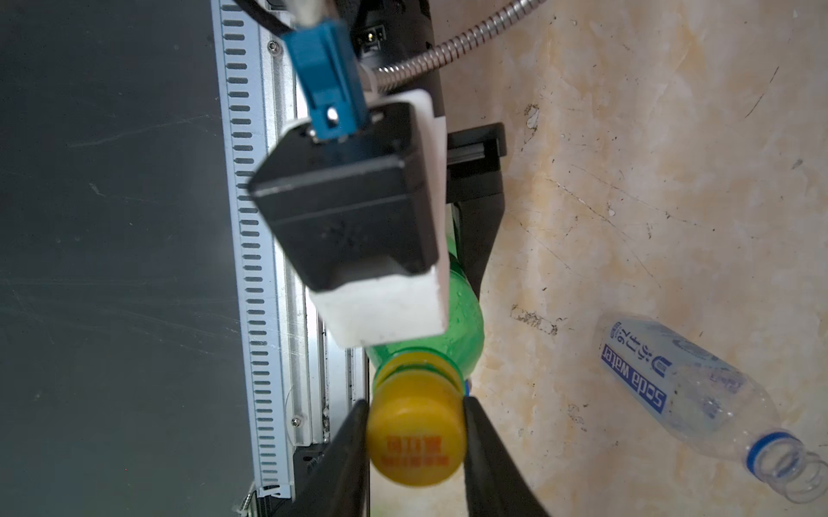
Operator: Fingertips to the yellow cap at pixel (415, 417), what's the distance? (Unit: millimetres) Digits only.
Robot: 19
